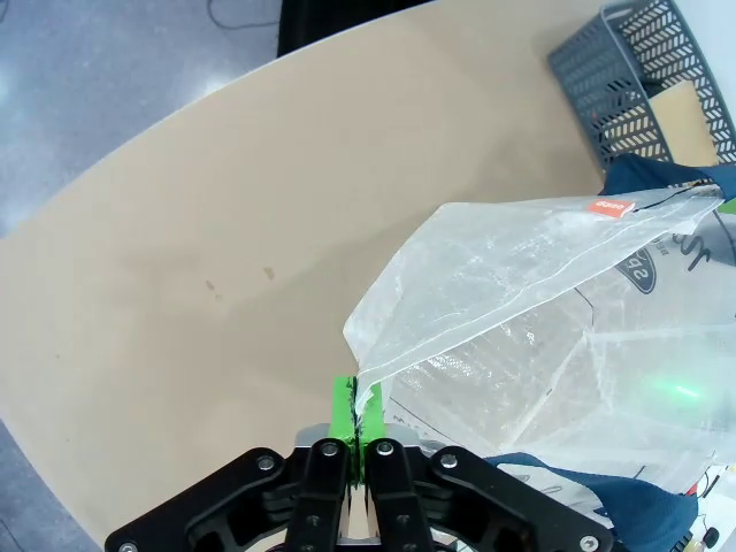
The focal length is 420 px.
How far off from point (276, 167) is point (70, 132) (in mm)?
1084

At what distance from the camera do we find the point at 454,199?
0.423 metres

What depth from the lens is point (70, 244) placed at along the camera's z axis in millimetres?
345

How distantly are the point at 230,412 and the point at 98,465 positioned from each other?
166mm

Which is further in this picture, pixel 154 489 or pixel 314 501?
pixel 154 489

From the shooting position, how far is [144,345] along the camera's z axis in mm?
367

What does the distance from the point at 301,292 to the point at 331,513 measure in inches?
12.99

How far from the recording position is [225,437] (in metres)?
0.388

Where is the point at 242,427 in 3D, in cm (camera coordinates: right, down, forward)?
(-11.7, 14.3, 39.2)

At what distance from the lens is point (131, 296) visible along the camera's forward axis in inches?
14.27

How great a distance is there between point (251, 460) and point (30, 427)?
0.415 metres

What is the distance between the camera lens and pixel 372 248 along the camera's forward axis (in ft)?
1.366

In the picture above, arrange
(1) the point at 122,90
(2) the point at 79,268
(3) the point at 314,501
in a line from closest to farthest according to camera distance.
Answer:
(3) the point at 314,501
(2) the point at 79,268
(1) the point at 122,90

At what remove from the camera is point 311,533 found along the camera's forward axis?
0.073 meters

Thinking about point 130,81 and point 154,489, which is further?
point 130,81

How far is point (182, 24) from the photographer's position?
3.534 ft

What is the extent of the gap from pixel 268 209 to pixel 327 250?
0.228 ft

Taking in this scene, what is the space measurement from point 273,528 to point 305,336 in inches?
12.07

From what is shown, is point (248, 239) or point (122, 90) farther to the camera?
point (122, 90)

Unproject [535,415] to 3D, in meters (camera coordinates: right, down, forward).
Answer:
(0.185, 0.137, 0.397)

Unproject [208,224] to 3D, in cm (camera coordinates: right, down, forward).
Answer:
(-14.4, -5.8, 37.9)

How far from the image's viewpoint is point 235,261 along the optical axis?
15.23 inches

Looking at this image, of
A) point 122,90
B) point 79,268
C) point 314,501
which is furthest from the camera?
point 122,90
